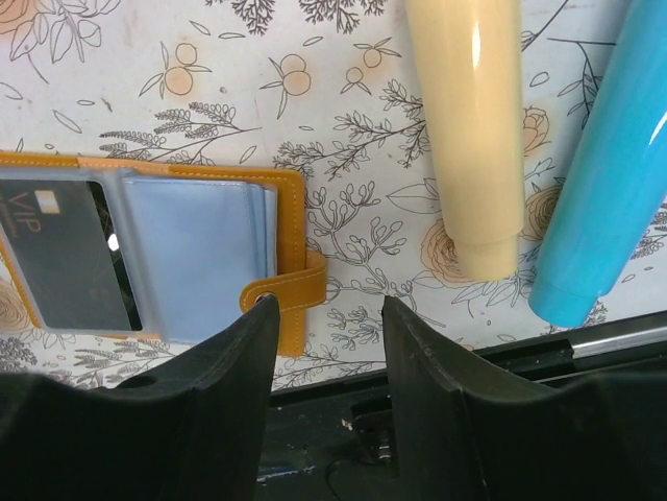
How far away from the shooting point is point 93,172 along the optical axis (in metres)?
0.179

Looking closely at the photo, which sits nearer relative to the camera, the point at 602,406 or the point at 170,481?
the point at 602,406

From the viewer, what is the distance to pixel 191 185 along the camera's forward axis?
0.564 feet

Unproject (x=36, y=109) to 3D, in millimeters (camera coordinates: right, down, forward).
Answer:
(-127, -62, 173)

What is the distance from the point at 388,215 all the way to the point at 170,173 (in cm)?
9.7

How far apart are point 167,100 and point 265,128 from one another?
41mm

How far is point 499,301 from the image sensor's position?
0.672 feet

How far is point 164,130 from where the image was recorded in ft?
0.569

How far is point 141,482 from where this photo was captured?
5.4 cm

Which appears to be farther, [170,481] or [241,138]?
[241,138]

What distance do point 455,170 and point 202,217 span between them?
0.107m

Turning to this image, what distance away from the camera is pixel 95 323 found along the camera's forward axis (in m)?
0.219

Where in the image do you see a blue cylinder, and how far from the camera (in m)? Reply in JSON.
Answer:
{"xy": [599, 168], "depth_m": 0.143}

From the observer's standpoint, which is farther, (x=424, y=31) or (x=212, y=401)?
(x=424, y=31)

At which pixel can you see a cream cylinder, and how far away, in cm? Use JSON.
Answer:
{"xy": [469, 137], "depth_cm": 13.7}

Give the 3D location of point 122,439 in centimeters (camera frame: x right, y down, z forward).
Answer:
(-2.6, 2.2, 4.9)

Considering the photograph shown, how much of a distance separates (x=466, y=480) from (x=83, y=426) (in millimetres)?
55

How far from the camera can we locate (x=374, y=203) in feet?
0.600

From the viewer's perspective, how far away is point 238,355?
3.63 inches
